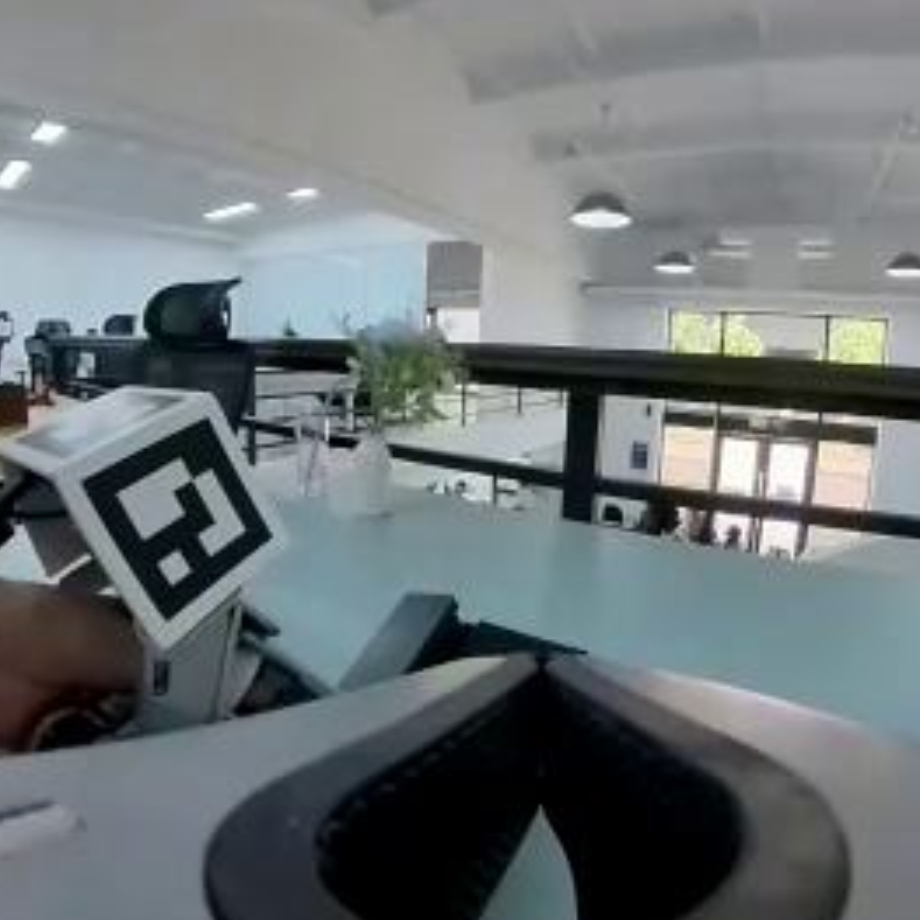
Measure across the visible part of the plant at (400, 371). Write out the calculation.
Real span ≈ 16.2 cm
Opposite edges: (400, 323), (400, 428)
Span in pixels = 428 - 323 = 105 px
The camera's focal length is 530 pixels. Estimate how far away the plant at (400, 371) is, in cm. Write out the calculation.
Distance = focal length * real span / span in pixels = 530 * 16.2 / 105 = 81.8 cm
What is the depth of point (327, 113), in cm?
380.2
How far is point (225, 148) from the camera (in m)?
3.337
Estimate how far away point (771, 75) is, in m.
3.866
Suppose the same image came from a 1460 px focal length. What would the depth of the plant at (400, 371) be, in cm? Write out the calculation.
Distance = focal length * real span / span in pixels = 1460 * 16.2 / 105 = 225.3 cm
